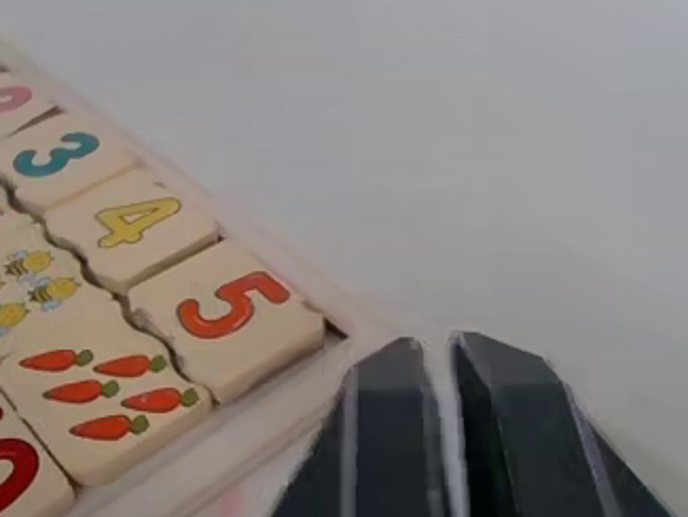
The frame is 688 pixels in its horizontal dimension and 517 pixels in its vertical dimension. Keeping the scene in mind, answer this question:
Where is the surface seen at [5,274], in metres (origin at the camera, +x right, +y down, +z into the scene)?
(-0.073, 0.004, 0.177)

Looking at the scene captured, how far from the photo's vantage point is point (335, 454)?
74mm

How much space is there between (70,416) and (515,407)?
9.7 centimetres

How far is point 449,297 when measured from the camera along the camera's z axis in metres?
0.170

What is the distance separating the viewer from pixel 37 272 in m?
0.178

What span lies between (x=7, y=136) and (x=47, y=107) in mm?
16

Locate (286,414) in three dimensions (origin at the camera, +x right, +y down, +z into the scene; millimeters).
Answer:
(-10, 29, 149)

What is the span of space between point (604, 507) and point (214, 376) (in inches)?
3.88

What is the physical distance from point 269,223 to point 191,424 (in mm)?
58

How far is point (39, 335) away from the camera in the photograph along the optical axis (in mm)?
163

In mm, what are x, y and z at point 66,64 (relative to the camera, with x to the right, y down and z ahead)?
(-83, -57, 250)

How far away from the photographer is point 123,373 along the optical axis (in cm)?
15.4

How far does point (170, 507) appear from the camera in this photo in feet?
0.442

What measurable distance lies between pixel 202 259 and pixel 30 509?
0.065 metres

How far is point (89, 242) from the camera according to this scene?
0.604 ft

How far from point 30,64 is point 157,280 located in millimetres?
113

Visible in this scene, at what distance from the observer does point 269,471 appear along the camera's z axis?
5.51 inches

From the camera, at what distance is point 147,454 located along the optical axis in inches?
5.56
